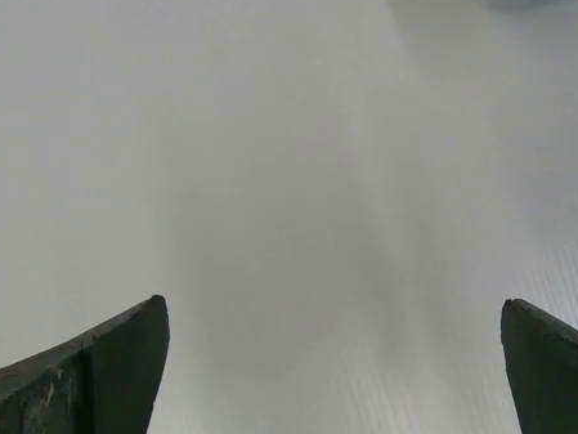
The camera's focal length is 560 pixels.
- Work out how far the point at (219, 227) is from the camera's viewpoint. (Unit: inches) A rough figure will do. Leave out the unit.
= 14
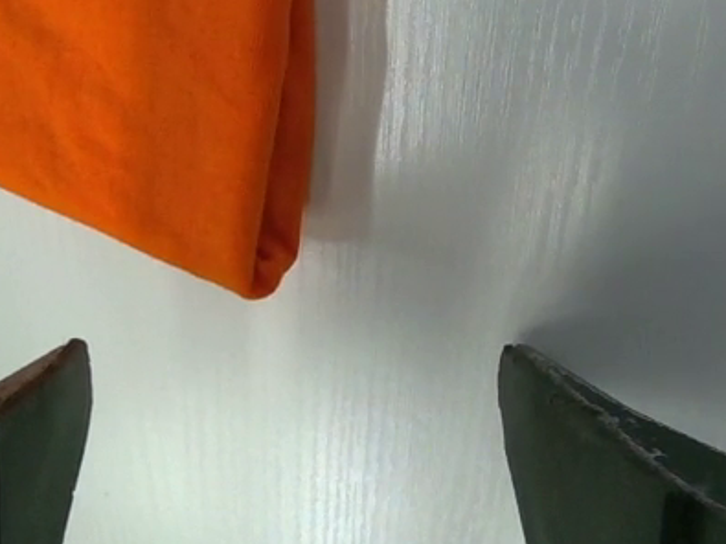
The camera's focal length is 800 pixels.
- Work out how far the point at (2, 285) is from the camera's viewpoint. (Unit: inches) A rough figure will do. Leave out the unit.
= 9
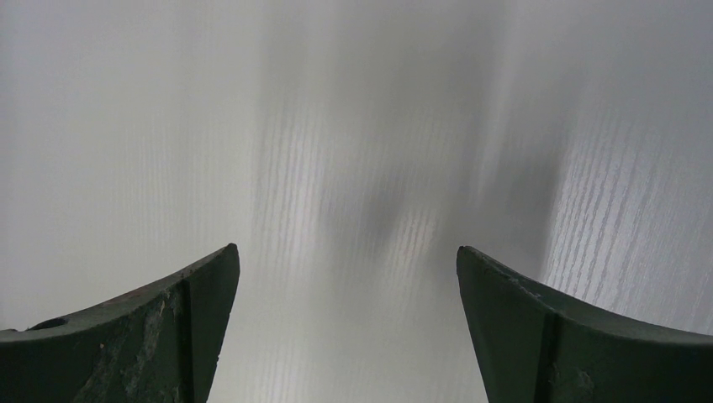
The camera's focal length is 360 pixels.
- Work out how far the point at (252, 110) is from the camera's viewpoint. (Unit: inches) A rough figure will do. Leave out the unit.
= 8
